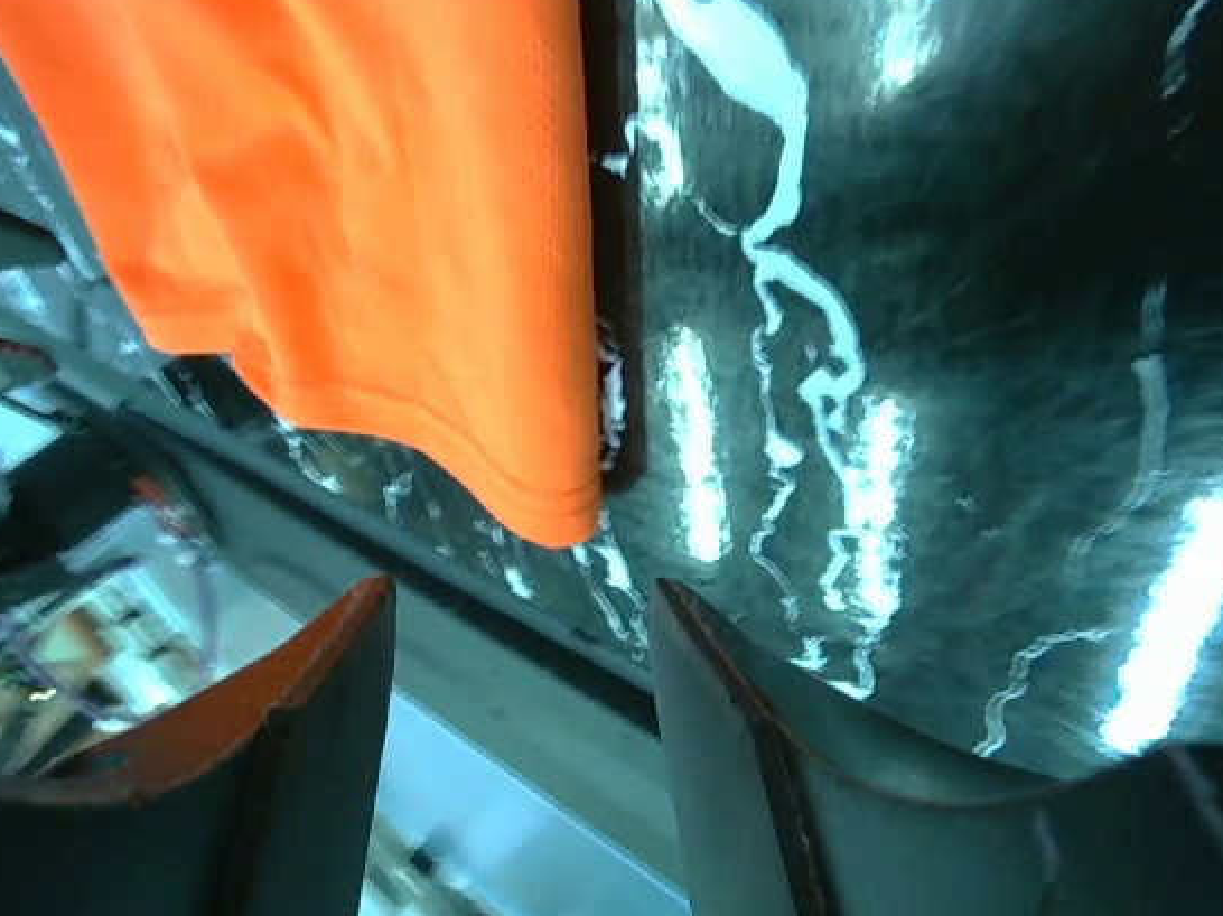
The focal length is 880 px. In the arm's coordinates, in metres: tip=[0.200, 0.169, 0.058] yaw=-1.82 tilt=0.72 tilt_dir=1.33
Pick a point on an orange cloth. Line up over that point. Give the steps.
Orange cloth: pixel (314, 133)
Where the gripper would land: (695, 424)
Error right in the image ≈ -0.096 m
Error up in the image ≈ 0.031 m
Image right, in the arm's axes = (cos(yaw), sin(yaw)) = (cos(-1.82), sin(-1.82)) = (-0.247, -0.969)
Image up, in the arm's axes = (-sin(yaw), cos(yaw)) = (0.969, -0.247)
Move = error right * image right + error up * image up = -0.096 * (-0.247, -0.969) + 0.031 * (0.969, -0.247) = (0.054, 0.085) m
Target = tip + move = (0.200, 0.169) + (0.054, 0.085) = (0.254, 0.254) m
Distance to move = sqrt(0.054^2 + 0.085^2) = 0.101 m
Lined up already (within 0.02 m)? 0.101 >= 0.02, so no
